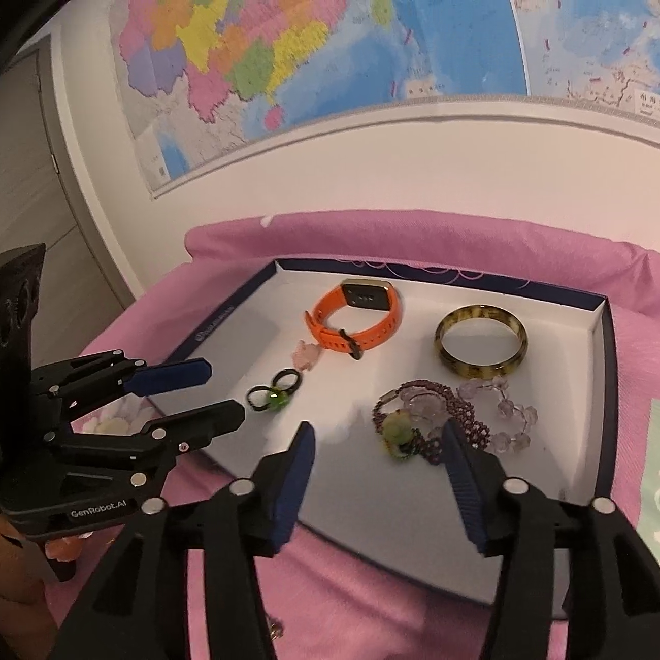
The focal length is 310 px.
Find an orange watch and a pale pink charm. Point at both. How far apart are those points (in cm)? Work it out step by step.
Orange watch: pixel (365, 294), depth ≈ 23.8 cm
Pale pink charm: pixel (305, 356), depth ≈ 21.8 cm
Difference in the image plane ≈ 6.3 cm
Depth difference = 23.8 - 21.8 = 2.0 cm
Distance = √(difference in the image plane² + depth difference²) = √(6.3² + 2.0²) = 6.6 cm
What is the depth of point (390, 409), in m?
0.177
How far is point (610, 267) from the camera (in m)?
0.196
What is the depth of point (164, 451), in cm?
10.4
